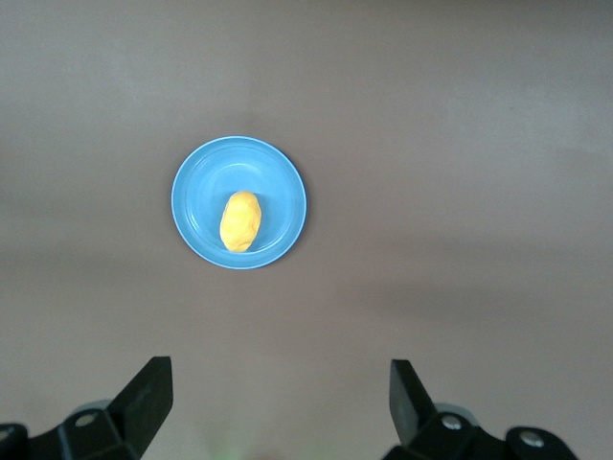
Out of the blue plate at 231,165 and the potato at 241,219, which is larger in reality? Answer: the blue plate
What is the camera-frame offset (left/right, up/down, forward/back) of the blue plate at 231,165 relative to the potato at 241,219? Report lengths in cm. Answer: 2.2 cm left / 8.2 cm up / 3.4 cm forward
